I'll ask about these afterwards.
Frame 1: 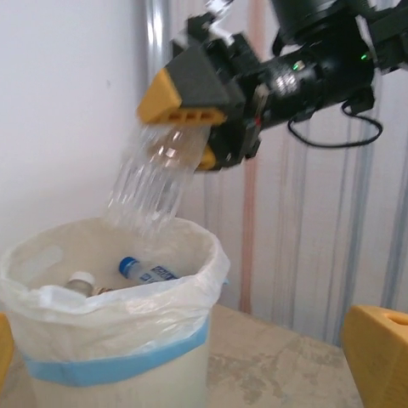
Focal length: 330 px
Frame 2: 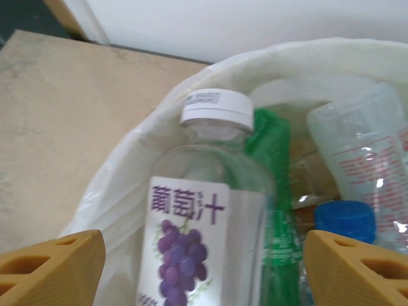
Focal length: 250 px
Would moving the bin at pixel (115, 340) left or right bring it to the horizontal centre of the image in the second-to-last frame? right
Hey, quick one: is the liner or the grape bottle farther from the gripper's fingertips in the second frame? the liner
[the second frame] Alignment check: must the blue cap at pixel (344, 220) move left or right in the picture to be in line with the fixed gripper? left
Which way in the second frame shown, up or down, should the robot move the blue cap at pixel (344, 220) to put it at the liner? up
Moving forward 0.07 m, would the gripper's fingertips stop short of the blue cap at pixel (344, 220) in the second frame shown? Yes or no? no
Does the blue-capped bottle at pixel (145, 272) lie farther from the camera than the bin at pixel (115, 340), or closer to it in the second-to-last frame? farther
